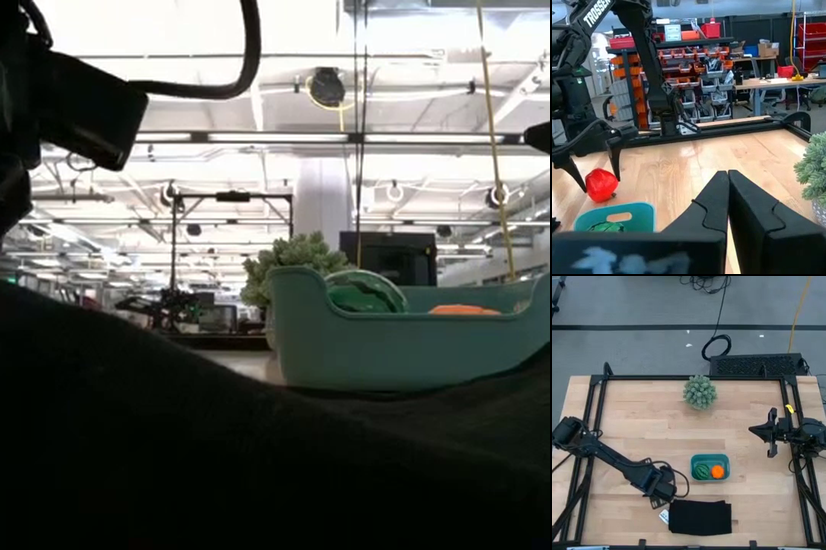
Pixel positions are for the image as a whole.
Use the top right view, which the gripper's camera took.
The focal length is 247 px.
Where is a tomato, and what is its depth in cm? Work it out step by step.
Location: (601, 185)
Edge pixels: (588, 173), (612, 196)
Size in the image = sqrt((612 - 588)^2 + (196 - 173)^2) = 33 px
Real size ≈ 6.1 cm
Distance = focal length * real size / size in the image = 247 * 6.1 / 33 = 45.7 cm
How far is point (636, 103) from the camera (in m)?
2.47
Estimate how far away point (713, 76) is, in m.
2.17
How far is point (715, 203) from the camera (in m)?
0.07
